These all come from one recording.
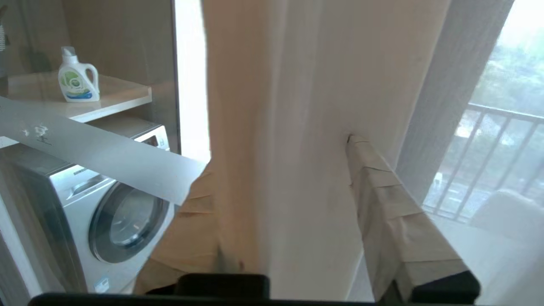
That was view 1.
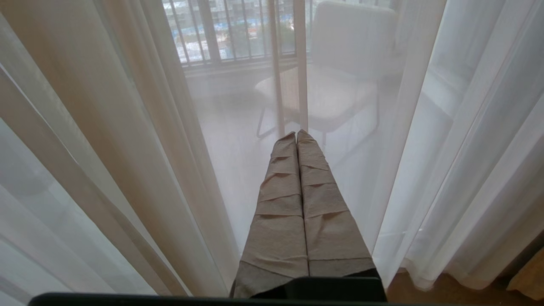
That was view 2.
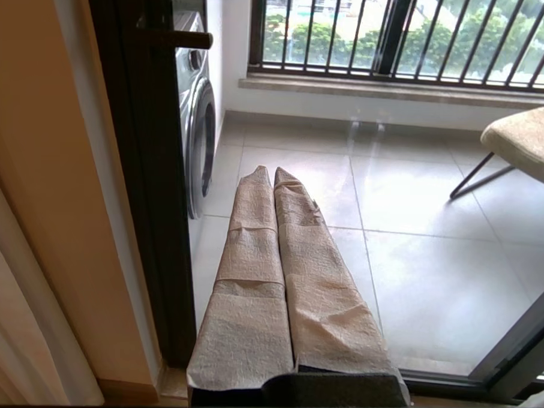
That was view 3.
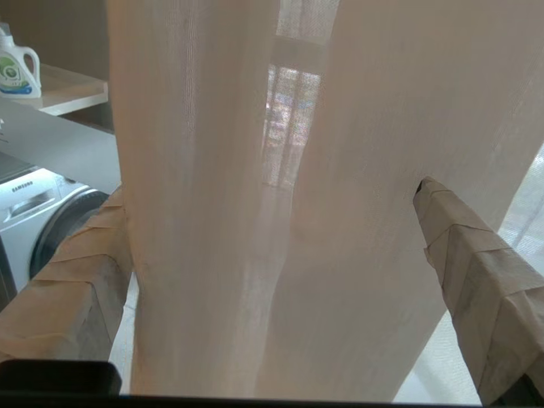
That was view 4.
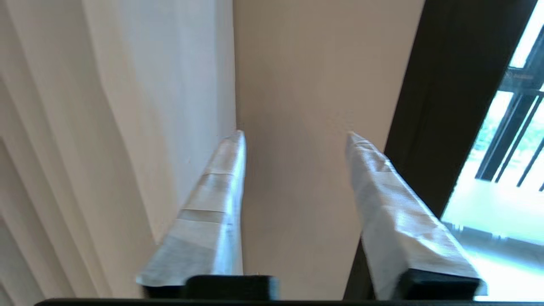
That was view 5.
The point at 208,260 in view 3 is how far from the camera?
152.3 cm
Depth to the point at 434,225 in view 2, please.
95.1 cm
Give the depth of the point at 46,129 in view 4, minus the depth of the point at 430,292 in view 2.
-72.0 cm
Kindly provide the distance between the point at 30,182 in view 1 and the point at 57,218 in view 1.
16.8 cm
